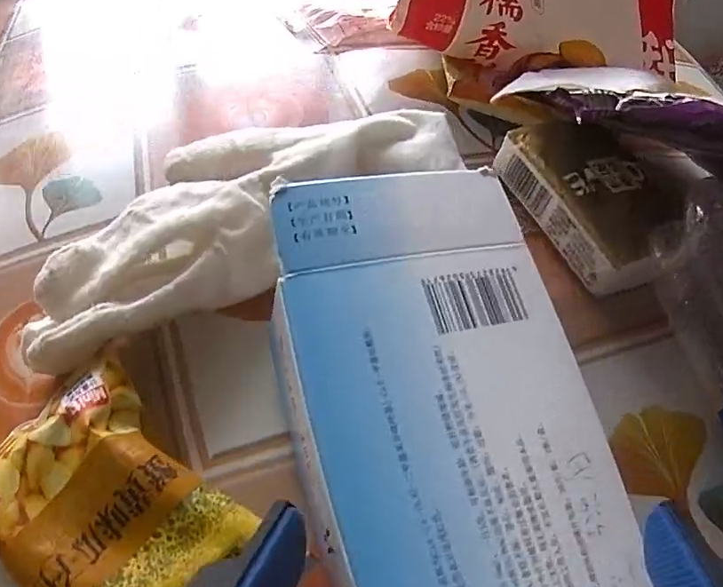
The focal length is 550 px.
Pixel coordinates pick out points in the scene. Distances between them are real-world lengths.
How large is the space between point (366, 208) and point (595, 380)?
0.320 feet

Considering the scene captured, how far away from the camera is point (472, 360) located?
0.132 metres

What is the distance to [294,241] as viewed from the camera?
0.141 meters

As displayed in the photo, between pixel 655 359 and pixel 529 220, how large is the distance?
0.246 ft

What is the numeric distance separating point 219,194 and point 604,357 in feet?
0.471

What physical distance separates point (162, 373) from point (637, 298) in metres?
0.176

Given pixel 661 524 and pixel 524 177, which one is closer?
pixel 661 524

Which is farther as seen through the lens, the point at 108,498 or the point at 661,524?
the point at 108,498

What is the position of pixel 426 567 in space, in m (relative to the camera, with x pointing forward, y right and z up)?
(0.106, 0.012, -0.058)

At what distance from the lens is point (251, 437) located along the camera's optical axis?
14.9 centimetres

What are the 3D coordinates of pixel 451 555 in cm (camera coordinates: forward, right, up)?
(10.7, 1.8, -5.6)

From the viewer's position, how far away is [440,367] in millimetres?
129

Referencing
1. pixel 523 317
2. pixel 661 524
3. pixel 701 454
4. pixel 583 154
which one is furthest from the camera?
pixel 583 154

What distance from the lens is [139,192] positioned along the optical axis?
0.651 feet

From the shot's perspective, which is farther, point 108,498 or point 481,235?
point 481,235

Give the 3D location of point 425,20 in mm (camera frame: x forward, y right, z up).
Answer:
(225, 23, 124)

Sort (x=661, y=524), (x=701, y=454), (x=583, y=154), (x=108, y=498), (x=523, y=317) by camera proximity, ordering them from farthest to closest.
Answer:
1. (x=583, y=154)
2. (x=701, y=454)
3. (x=523, y=317)
4. (x=108, y=498)
5. (x=661, y=524)

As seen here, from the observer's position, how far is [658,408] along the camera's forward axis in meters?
0.170

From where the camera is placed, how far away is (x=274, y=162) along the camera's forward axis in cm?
19.5

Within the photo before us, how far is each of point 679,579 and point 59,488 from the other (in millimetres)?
141

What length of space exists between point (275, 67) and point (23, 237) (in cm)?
14.2

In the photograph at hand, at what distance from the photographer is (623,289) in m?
0.199

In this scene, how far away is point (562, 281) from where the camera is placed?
0.197 m
